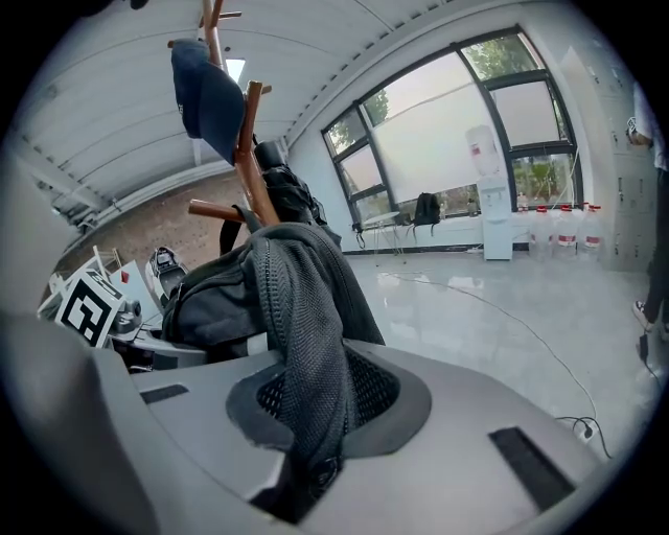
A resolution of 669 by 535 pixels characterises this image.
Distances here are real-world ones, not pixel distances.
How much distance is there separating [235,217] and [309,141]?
11.251 ft

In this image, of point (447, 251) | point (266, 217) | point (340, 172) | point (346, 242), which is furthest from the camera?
point (346, 242)

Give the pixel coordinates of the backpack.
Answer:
(298, 315)

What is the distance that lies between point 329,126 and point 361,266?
8.584 ft

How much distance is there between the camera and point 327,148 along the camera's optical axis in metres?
2.52

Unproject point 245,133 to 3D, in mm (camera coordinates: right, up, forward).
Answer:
(-117, 172, 152)

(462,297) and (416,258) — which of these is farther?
(416,258)

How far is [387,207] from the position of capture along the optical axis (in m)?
2.47

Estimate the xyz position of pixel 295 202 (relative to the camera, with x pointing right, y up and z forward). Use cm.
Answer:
(-5.8, 9.3, 21.8)

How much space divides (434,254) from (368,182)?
160.4cm

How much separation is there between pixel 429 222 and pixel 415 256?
19.76 inches

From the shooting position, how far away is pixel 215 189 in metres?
2.33

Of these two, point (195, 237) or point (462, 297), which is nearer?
point (462, 297)

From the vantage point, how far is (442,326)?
88.9 centimetres

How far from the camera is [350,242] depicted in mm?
3116

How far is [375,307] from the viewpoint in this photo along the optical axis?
138.7 centimetres

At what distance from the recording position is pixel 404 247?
224.5cm

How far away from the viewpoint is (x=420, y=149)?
1681 mm
